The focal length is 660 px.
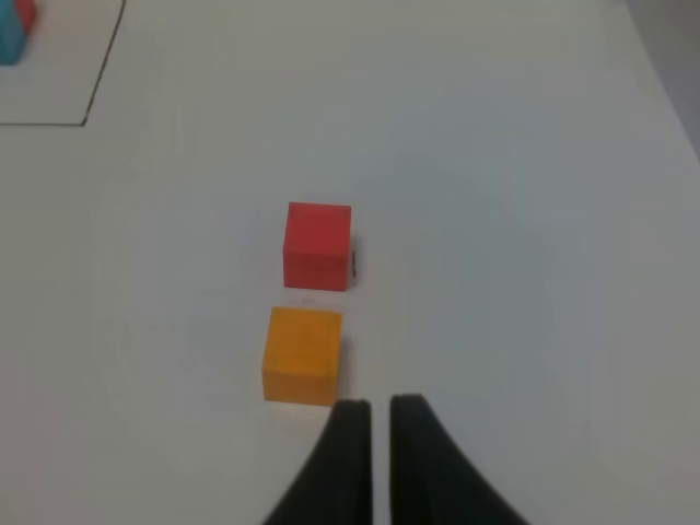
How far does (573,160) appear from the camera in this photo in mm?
530

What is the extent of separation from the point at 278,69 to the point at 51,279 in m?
0.27

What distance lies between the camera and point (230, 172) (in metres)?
0.50

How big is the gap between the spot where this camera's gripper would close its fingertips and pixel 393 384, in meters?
0.28

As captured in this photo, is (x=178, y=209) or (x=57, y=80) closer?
(x=178, y=209)

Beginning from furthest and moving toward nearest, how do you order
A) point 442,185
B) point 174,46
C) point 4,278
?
point 174,46 → point 442,185 → point 4,278

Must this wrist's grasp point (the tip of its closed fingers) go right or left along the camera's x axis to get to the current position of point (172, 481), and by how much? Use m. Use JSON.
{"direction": "left", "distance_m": 0.097}

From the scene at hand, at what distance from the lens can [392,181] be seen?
50.3cm

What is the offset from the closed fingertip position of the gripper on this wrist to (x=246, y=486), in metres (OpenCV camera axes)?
(-0.058, 0.087, 0.233)

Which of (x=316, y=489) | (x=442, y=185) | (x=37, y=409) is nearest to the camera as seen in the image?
(x=316, y=489)

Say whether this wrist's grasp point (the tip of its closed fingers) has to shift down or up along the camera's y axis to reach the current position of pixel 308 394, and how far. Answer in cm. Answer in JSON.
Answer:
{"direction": "down", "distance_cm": 4.3}

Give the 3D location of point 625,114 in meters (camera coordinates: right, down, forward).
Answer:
(0.231, -0.127, 0.571)

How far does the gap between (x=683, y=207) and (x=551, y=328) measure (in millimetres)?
165

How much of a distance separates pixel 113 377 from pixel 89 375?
14 mm

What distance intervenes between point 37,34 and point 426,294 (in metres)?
0.41

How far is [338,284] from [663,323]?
212 millimetres

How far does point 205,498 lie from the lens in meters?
0.35

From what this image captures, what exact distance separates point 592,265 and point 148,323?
0.978 ft

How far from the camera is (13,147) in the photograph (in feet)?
1.62

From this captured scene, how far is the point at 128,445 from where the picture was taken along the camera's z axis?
36.2cm

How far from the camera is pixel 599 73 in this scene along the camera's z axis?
0.61 metres

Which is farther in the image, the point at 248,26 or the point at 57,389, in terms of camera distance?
the point at 248,26

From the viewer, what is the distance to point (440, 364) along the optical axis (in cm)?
40.7

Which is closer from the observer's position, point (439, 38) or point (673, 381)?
point (673, 381)

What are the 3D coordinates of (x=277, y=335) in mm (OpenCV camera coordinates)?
(-41, 39, 366)

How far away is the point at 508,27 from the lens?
2.110ft

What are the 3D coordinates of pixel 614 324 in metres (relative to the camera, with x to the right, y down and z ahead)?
(0.169, 0.039, 0.434)
